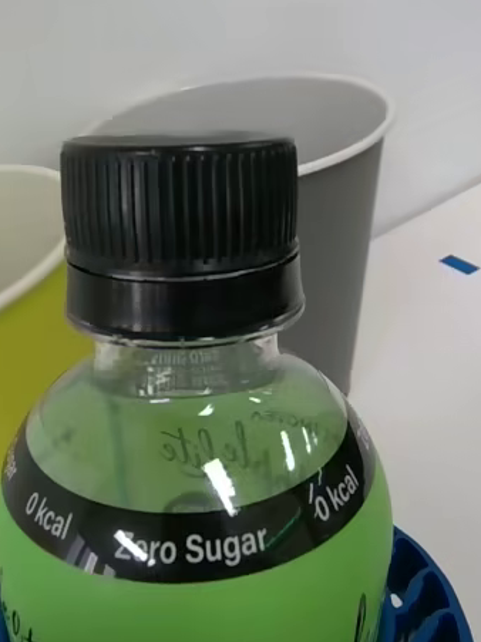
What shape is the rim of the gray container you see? Round
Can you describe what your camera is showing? A capped plastic bottle of green drink stands close to the camera, with a gray container and a yellow-green one behind it on a white surface and part of a blue object at the lower right.
The gray bin at (332,225) vs the spot at (456,80): is the first one nearer the camera? Write 1 for yes and 0 for no. 1
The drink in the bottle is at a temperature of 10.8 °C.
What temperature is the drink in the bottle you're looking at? 10.8 °C
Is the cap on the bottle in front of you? Yes, it's on.
